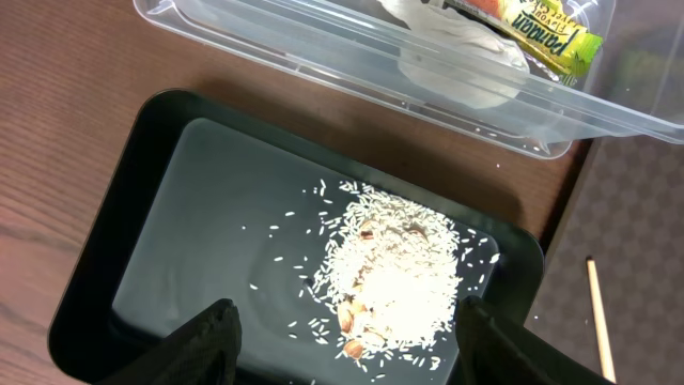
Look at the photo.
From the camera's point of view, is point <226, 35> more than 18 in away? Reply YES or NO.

NO

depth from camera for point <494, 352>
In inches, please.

2.7 in

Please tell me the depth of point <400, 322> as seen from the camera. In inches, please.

9.9 in

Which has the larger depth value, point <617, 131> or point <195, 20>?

point <195, 20>

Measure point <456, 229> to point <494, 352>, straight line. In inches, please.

7.5 in

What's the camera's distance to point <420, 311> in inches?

9.9 in

